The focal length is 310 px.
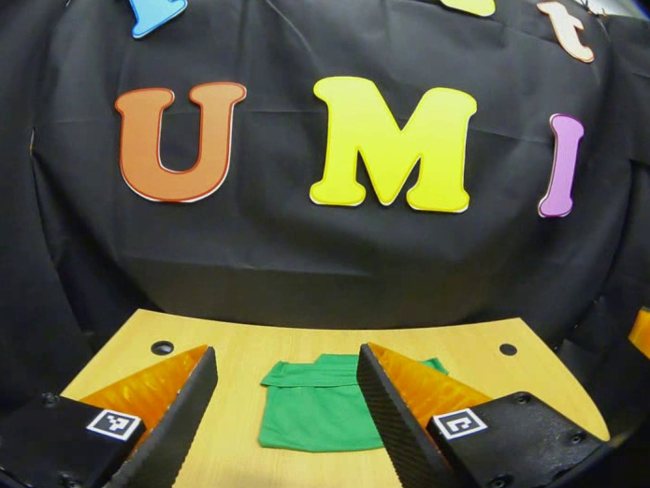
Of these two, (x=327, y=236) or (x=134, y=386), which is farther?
(x=327, y=236)

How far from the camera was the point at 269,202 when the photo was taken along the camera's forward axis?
0.555 m

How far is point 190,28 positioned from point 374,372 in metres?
0.702

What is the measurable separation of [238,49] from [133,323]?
2.497 feet

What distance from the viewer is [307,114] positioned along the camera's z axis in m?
0.500

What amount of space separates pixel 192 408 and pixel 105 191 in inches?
24.54

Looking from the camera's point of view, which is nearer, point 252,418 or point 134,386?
point 134,386

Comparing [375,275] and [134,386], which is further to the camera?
[375,275]

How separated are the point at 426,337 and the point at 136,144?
2.716 ft

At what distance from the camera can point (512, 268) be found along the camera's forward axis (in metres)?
0.648

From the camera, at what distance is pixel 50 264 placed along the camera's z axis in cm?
50.7

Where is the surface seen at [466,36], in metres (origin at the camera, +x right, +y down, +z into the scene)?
(0.327, -0.495, 0.447)

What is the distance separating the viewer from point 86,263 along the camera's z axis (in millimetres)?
582

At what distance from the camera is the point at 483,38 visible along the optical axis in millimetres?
447

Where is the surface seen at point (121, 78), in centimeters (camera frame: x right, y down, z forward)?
(-41.8, -39.3, 42.5)

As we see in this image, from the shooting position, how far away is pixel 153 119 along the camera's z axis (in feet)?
1.565

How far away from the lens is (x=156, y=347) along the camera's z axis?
57.0 centimetres

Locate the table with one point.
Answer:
(296, 487)

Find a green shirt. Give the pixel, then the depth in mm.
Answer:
(315, 417), 455 mm
